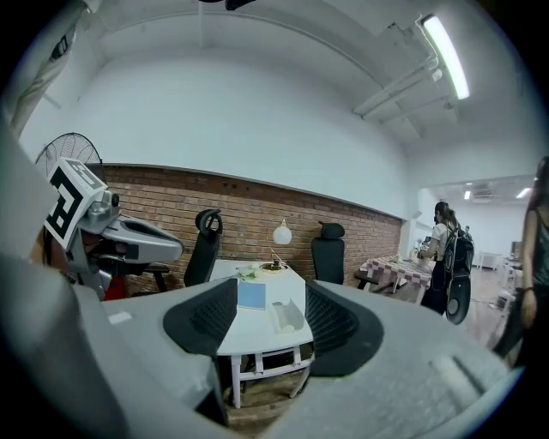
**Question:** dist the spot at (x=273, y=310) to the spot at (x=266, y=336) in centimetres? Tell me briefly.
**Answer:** Taking depth into account, the spot at (x=273, y=310) and the spot at (x=266, y=336) are 14.7 centimetres apart.

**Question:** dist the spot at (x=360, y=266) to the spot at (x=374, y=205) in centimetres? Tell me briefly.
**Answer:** Taking depth into account, the spot at (x=360, y=266) and the spot at (x=374, y=205) are 85.9 centimetres apart.

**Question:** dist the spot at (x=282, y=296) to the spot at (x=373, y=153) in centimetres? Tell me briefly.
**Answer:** Taking depth into account, the spot at (x=282, y=296) and the spot at (x=373, y=153) are 208.1 centimetres apart.

